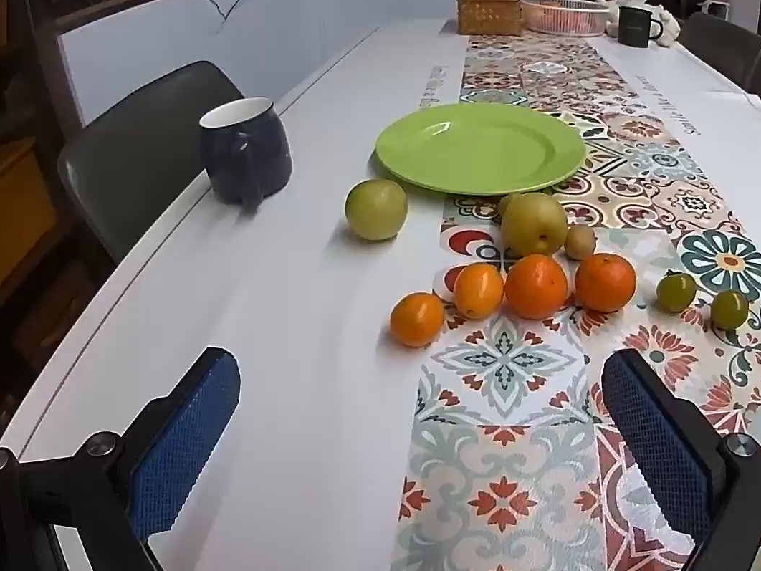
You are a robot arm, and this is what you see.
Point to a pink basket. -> (562, 14)
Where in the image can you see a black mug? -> (638, 25)
